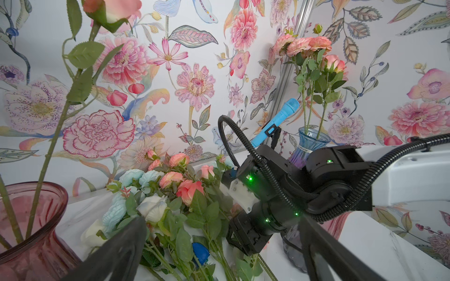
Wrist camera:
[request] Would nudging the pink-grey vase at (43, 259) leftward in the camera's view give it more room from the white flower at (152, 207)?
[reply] Yes.
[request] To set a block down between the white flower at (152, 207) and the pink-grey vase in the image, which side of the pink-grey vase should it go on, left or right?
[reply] Right.
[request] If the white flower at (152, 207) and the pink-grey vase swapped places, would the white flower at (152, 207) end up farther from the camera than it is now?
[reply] No.
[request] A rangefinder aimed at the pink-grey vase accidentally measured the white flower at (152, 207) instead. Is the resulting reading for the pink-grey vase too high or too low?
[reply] Too high.
